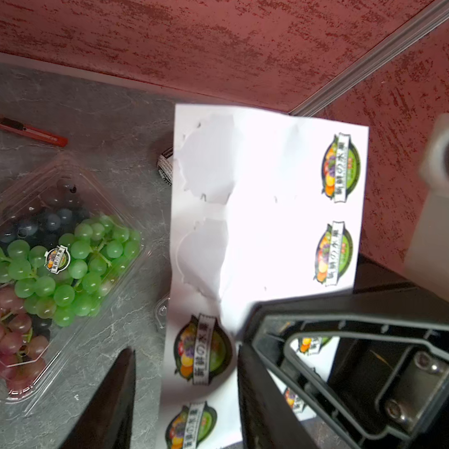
Splitting the photo into two halves along a vertical line through the gripper, is the red box cutter found in the left or right part?
left
From the camera's view, if the gripper moved a little leftward, would the space between it and the red box cutter get larger or smaller?
smaller
